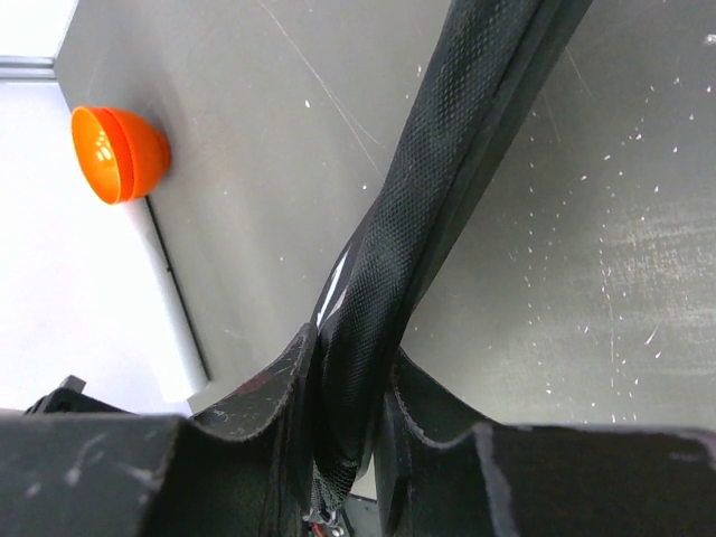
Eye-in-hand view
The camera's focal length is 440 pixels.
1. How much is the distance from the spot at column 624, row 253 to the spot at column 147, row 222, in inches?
Around 22.9 in.
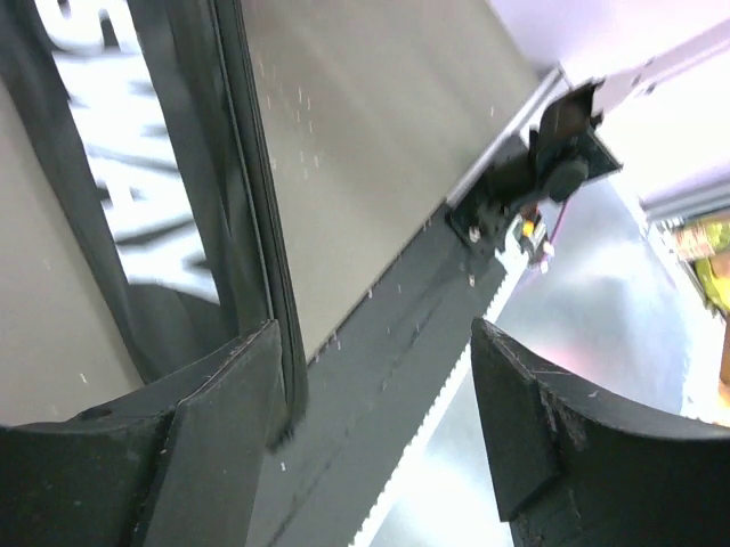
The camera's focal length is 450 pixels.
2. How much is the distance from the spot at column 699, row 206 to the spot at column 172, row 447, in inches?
Around 33.4 in.
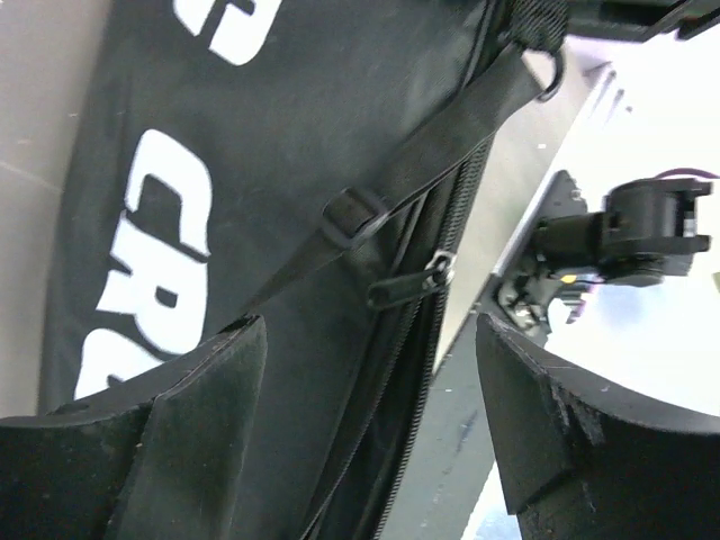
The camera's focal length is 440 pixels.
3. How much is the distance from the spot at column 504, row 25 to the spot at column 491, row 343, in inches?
Around 3.7 in.
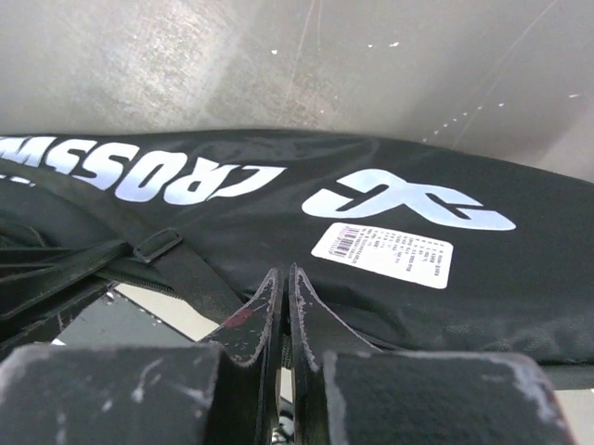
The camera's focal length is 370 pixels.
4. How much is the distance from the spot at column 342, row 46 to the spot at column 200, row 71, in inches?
Around 5.0 in.
